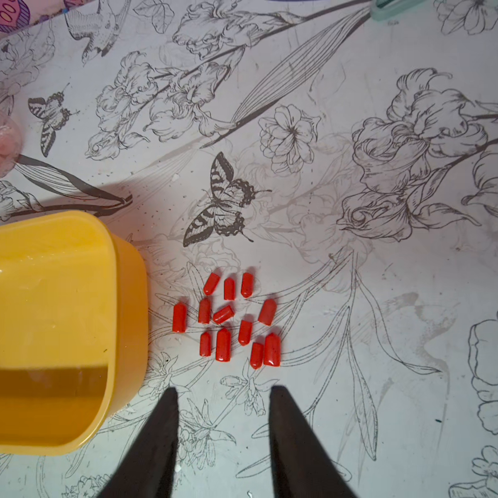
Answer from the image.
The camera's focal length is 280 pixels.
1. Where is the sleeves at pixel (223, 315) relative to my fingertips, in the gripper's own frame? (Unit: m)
Left by 0.002 meters, then down by 0.066 meters, then forward by 0.122 meters.
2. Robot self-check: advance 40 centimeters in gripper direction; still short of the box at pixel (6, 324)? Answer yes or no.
No.
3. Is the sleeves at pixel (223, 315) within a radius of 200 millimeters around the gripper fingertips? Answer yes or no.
Yes.
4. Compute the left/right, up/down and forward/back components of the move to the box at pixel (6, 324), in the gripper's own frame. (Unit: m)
Left by 0.243 meters, then down by 0.124 meters, then forward by 0.175 meters.
